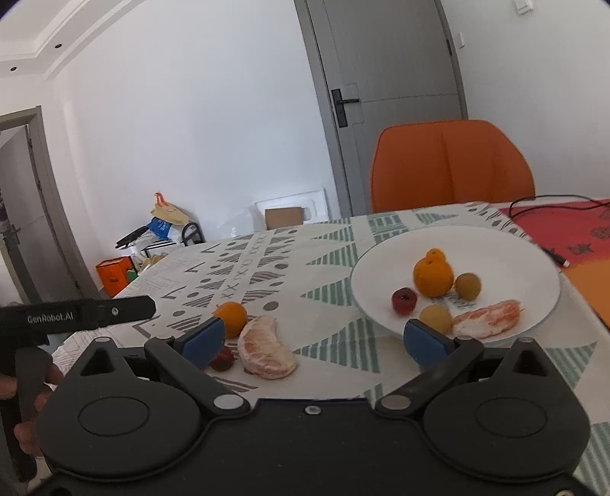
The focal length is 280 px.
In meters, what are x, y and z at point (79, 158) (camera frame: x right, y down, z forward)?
(-2.083, -0.830, 1.797)

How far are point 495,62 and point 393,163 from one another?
89.6cm

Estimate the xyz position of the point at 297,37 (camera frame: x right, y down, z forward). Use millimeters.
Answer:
(-91, -1266, 1330)

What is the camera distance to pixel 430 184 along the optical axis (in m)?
0.700

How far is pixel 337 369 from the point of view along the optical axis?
0.705 ft

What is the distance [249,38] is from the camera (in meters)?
1.356

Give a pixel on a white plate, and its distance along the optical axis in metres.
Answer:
(502, 267), 0.255 metres

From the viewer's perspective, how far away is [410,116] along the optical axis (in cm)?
145.4

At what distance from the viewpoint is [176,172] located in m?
1.774

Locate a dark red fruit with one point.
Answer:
(404, 300)

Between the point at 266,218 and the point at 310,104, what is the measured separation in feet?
2.481

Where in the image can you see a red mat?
(572, 229)

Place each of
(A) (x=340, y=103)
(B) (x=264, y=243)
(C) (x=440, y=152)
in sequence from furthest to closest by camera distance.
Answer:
(A) (x=340, y=103) > (C) (x=440, y=152) > (B) (x=264, y=243)

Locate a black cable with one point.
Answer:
(550,196)

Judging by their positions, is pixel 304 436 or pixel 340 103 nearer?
pixel 304 436

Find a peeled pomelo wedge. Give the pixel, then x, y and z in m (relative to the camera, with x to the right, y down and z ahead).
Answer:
(488, 319), at (0.135, 0.052, 0.185)

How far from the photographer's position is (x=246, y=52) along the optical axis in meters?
1.399

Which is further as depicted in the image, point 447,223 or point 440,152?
point 440,152

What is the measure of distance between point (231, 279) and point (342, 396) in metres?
0.262

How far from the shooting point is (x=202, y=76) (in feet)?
4.860

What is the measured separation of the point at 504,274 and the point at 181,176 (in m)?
1.972

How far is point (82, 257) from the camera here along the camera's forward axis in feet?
6.587
